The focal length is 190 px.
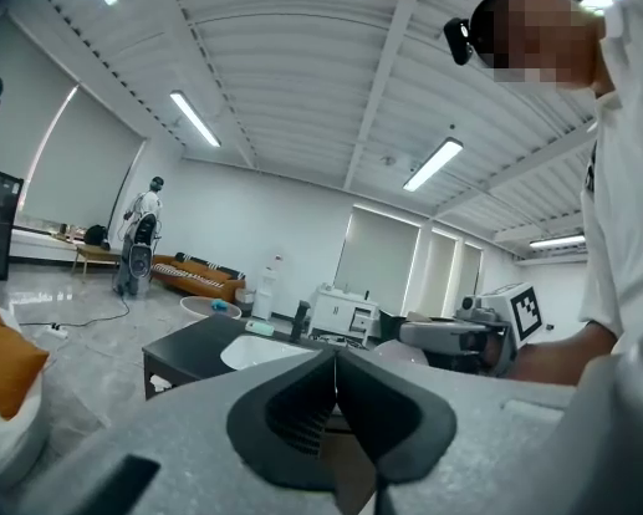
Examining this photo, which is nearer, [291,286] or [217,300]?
[217,300]

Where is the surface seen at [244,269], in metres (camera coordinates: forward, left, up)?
(3.652, 1.554, -0.236)

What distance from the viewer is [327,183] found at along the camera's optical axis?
3577 millimetres

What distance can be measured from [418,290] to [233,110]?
15.477 feet

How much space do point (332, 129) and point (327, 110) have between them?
1.158 ft

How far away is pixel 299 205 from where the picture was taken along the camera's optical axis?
12.309 ft

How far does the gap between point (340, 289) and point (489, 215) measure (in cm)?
347.8

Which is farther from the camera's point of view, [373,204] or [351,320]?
[373,204]

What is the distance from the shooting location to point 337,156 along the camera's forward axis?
9.398ft

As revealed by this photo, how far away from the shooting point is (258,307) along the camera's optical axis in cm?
324.3

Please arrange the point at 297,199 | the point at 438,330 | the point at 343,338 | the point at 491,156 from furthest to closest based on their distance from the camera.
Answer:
the point at 297,199
the point at 343,338
the point at 491,156
the point at 438,330

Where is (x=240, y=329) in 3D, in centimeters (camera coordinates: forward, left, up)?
(77.8, 36.3, -31.8)

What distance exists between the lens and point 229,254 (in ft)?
12.047

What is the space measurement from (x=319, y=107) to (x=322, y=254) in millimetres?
2498

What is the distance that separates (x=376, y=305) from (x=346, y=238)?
1.470 meters

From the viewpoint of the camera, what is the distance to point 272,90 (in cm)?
177.4

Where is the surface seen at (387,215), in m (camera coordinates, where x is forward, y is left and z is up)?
(3.835, -1.414, 0.906)

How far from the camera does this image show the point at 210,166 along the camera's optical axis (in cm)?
377.7

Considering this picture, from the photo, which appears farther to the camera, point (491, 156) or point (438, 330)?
point (491, 156)

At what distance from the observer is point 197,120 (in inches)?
77.99

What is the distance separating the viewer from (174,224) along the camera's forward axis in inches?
144.39

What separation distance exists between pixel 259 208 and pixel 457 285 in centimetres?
471.1

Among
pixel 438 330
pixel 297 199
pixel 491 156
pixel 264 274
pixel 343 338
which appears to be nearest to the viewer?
pixel 438 330
